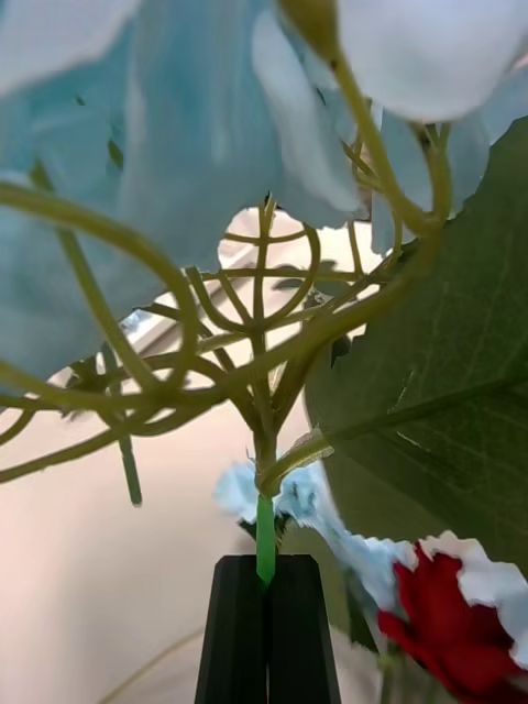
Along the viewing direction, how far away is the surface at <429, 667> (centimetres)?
The surface at <429, 667> has a depth from the camera of 23.0cm.
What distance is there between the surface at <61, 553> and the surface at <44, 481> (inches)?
Going straight from the surface at <61, 553> to the surface at <44, 481> covers 5.7in.
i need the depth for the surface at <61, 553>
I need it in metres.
The range from the camera to the surface at <61, 553> is 0.489m.
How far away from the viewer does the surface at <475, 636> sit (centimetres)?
Seen from the camera, the surface at <475, 636> lies at a depth of 22.7cm.
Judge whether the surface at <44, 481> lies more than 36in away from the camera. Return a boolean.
false
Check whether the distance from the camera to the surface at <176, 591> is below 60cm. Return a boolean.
true
